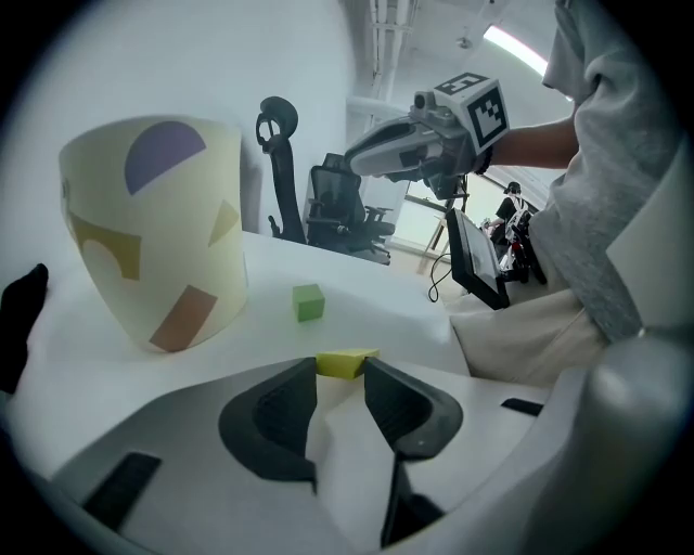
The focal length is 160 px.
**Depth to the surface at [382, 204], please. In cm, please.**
261.2

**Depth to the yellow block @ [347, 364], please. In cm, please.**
10.0

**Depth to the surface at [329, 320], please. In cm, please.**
19.8

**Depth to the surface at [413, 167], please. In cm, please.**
15.6

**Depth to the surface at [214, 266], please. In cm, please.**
12.8

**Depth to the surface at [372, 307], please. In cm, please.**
23.1

